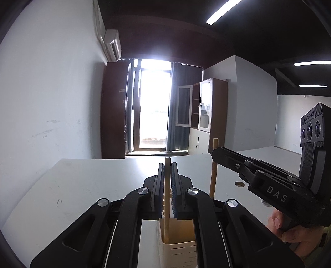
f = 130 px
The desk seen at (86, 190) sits 43 centimetres from the camera.
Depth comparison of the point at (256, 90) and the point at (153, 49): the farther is the point at (153, 49).
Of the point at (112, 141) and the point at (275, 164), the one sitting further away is the point at (112, 141).
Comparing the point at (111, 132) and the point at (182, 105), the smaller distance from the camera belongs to the point at (111, 132).
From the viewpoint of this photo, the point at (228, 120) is 225 centimetres away.
